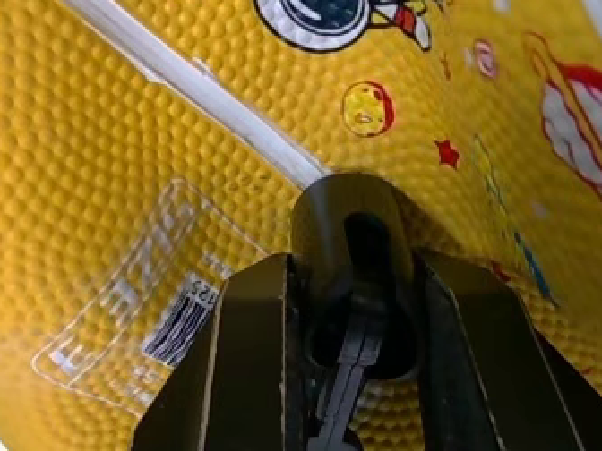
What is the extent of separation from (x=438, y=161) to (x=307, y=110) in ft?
0.064

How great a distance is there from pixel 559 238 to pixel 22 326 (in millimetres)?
66

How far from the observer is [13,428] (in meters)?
0.096

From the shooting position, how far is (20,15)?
0.244ft

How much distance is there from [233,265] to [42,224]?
28mm

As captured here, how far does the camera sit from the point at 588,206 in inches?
2.72

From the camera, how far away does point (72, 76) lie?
0.264ft

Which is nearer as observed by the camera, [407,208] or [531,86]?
[531,86]

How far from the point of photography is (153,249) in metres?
0.093

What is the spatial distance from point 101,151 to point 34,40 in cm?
1.5

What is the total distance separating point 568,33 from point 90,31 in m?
0.051

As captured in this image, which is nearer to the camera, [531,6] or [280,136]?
[531,6]

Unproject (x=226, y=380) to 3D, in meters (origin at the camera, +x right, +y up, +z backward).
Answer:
(-0.007, -0.015, -0.068)

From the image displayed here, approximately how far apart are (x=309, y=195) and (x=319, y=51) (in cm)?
1.9

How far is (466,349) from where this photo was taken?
0.071 metres

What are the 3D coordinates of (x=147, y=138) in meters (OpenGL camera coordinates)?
(-0.020, 0.011, -0.090)

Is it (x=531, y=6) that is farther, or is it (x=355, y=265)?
(x=355, y=265)

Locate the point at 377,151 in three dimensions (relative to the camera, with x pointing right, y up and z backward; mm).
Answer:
(11, 10, -99)

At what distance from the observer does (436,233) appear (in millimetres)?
103

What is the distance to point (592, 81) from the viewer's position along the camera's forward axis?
2.44 inches

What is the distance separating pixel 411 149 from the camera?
9.8 cm
